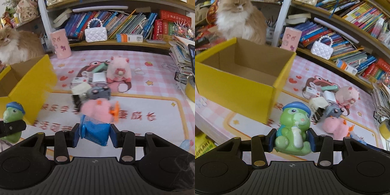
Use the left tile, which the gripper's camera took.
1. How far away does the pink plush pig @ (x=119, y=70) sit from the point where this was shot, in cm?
29.8 centimetres
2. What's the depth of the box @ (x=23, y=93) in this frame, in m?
0.244 metres
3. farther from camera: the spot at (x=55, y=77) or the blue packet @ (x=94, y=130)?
the spot at (x=55, y=77)
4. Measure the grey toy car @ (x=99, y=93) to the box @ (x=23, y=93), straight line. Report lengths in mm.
203 millimetres
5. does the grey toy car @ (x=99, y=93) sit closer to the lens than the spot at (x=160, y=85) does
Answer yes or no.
yes
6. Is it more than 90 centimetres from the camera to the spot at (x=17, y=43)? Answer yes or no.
no
